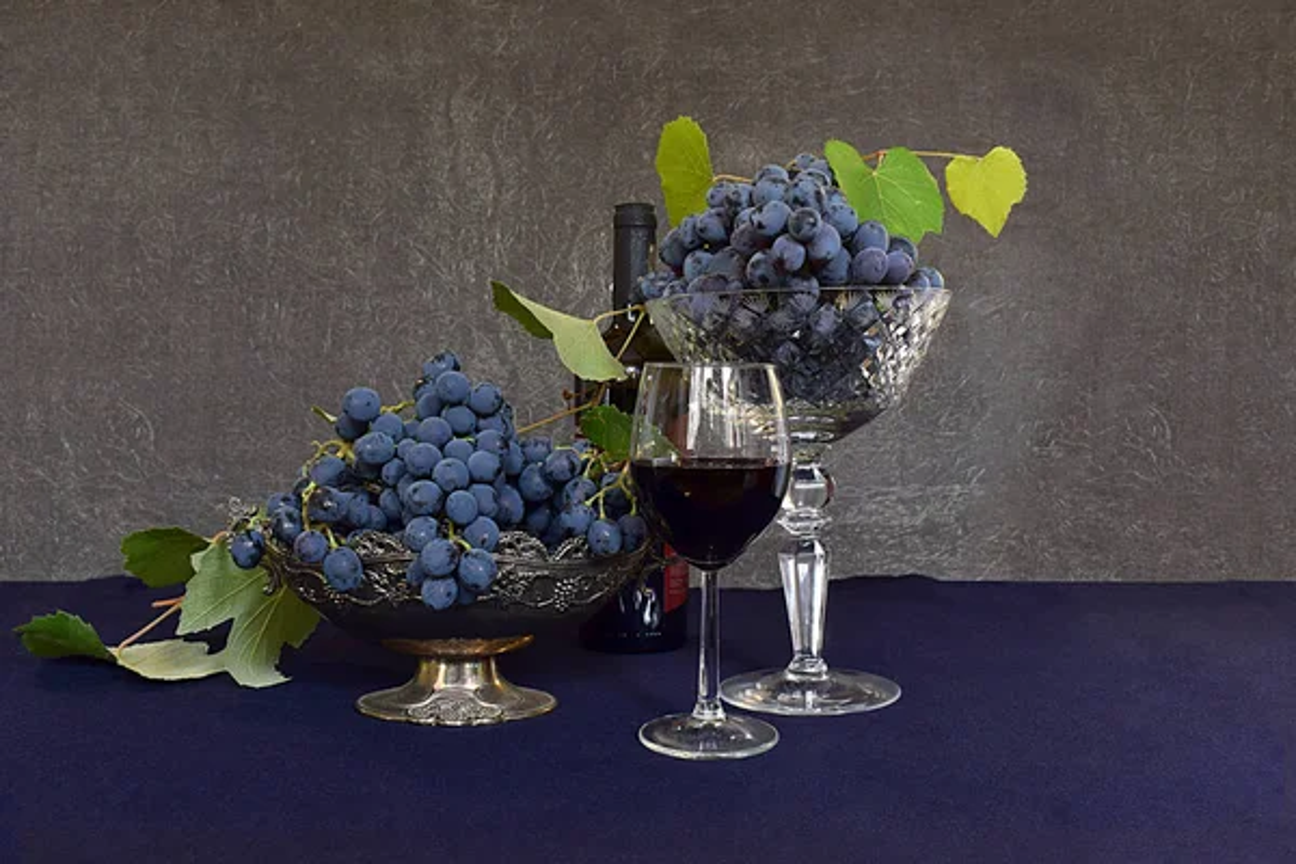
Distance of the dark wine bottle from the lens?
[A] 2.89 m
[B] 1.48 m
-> [B] 1.48 m
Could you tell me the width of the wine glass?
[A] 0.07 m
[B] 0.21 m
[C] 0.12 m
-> [A] 0.07 m
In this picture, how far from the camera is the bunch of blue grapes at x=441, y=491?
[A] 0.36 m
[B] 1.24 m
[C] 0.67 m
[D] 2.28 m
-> [B] 1.24 m
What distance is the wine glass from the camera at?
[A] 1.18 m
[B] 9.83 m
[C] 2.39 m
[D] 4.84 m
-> [A] 1.18 m
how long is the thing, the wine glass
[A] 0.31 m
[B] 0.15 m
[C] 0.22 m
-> [C] 0.22 m
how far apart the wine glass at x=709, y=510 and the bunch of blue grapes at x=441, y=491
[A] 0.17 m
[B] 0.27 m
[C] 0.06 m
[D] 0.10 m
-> [A] 0.17 m
